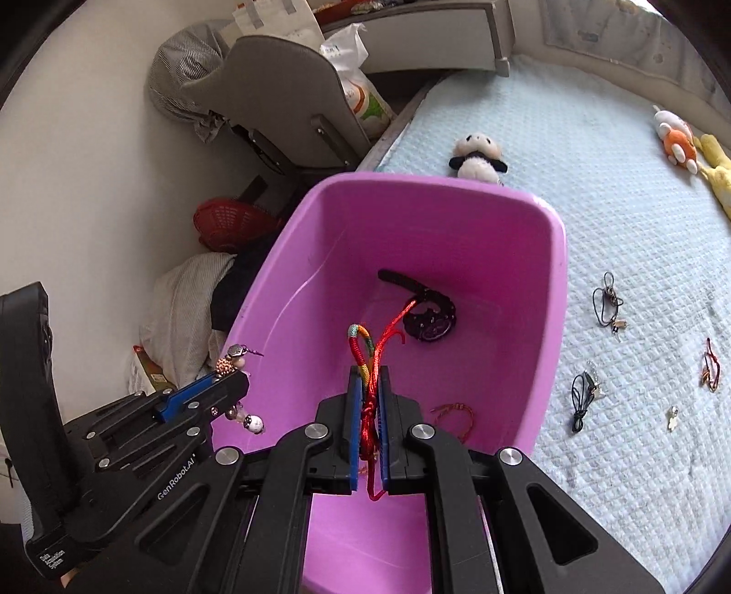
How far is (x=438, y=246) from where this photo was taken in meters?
0.29

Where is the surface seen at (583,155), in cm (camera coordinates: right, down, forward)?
(42.2, -30.5, 36.1)

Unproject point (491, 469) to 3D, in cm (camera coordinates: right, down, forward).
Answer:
(3.7, 4.7, 6.8)

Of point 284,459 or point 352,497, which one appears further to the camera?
point 352,497

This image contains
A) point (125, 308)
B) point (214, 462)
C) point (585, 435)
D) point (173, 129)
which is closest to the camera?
point (214, 462)

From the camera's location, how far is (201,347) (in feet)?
2.42

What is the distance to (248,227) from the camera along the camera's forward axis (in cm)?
81.8

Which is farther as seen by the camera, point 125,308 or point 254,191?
point 254,191

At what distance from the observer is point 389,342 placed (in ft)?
1.23

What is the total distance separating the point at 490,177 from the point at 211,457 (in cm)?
47.0

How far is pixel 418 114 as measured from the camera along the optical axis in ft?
1.74

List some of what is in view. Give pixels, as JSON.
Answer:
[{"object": "red cord", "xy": [373, 366]}, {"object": "pale quilted bed", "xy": [617, 192]}]

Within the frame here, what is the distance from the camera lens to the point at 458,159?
0.40 meters

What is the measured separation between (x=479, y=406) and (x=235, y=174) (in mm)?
1216

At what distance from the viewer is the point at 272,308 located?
0.26 metres

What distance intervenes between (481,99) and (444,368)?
62.6 cm

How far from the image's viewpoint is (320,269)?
30.9 cm

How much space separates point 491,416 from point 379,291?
23.0 centimetres
